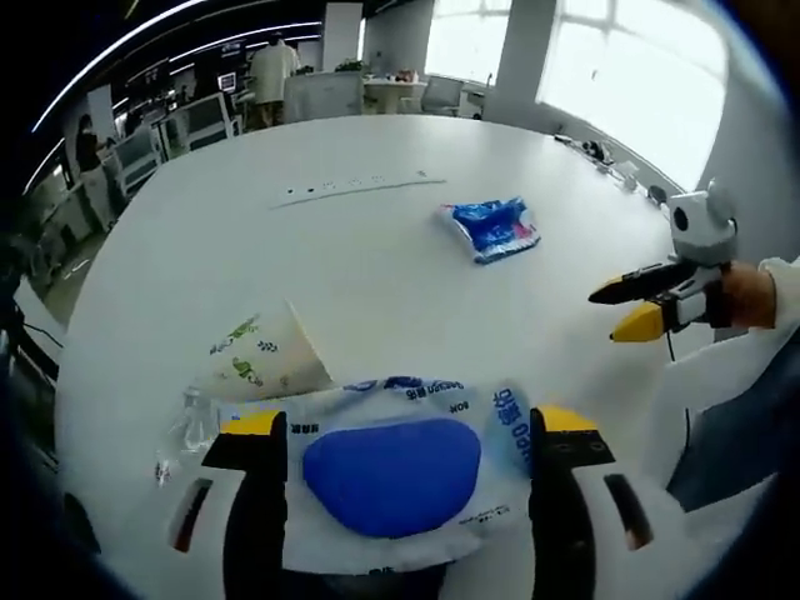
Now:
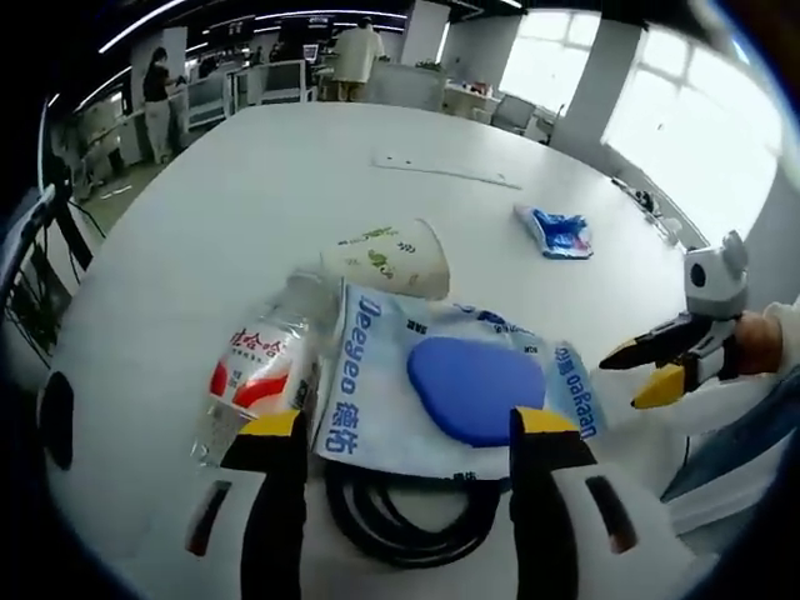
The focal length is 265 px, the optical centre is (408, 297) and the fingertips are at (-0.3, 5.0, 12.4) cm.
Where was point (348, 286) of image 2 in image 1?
[218, 410]
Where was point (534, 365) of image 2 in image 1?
[463, 428]
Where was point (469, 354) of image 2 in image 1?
[374, 441]
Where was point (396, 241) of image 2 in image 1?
[257, 341]
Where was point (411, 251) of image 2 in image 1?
[273, 350]
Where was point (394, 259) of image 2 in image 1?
[258, 364]
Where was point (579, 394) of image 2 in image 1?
[527, 448]
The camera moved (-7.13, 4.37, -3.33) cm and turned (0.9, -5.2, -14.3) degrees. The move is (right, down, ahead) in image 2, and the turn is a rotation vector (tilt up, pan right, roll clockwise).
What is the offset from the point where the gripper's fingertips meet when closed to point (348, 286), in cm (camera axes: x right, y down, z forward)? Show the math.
Same point in image 1: (218, 410)
Lens distortion: too large to triangulate
Estimated depth ≈ 14.8 cm
Right of the camera = (x - centre x) * depth / focal length = (348 - 408) * 14.8 / 265 = -3.4 cm
Down from the camera = (y - centre y) * depth / focal length = (286 - 297) * 14.8 / 265 = -0.6 cm
Offset = (right, down, depth) - fingertips = (-3.4, -0.6, 14.8) - (-0.3, 5.0, 12.4) = (-3.1, -5.6, 2.4) cm
Between the fingers? no
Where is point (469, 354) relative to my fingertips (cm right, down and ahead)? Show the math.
Same point in image 1: (374, 441)
Lens distortion: too large to triangulate
Estimated depth ≈ 17.0 cm
Right of the camera ≈ 4.0 cm
Down from the camera ≈ 3.8 cm
Offset = (right, down, depth) - fingertips = (4.0, 3.8, 17.0) - (-0.3, 5.0, 12.4) = (4.3, -1.2, 4.6) cm
Between the fingers? no
